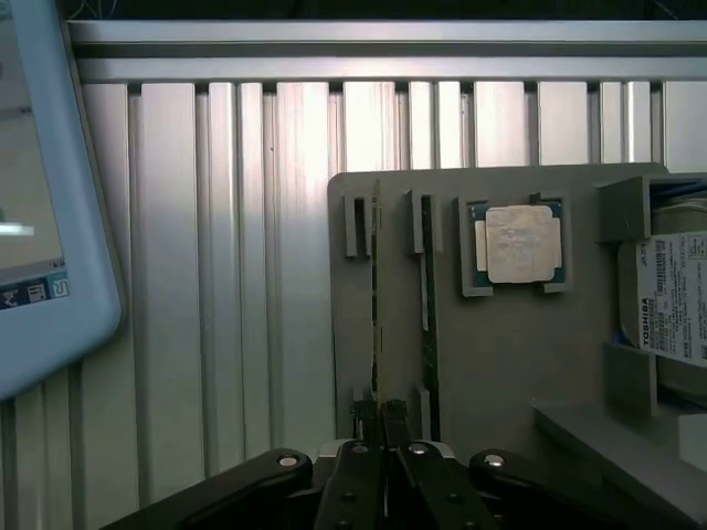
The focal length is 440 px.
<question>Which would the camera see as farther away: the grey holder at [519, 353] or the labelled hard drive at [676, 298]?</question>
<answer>the grey holder</answer>
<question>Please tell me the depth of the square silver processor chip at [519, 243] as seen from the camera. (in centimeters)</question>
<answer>about 24.0 cm</answer>
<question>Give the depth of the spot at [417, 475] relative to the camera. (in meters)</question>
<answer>about 0.093 m</answer>
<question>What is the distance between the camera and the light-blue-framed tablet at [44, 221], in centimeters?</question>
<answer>about 22.0 cm</answer>
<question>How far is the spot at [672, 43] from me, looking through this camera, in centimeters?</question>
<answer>about 26.6 cm</answer>
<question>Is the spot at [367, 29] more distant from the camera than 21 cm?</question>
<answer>yes</answer>
